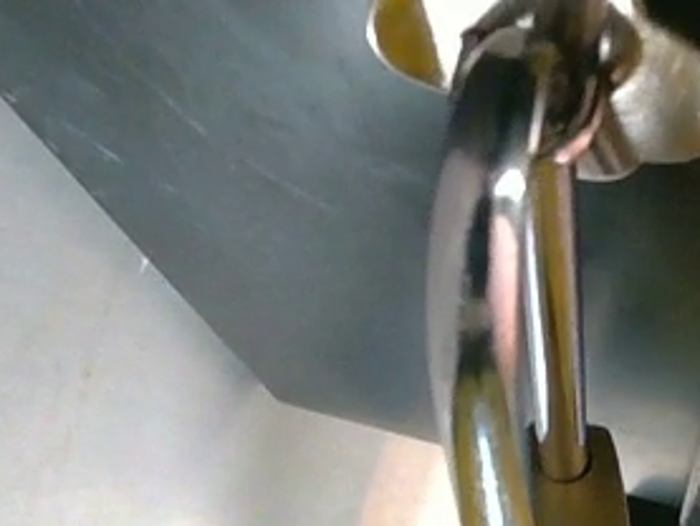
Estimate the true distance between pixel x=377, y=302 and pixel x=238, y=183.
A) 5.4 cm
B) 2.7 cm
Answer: B
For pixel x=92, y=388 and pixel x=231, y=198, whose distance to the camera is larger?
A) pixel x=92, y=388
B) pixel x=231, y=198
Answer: A
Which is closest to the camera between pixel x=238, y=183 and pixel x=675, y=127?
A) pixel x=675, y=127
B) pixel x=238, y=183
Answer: A
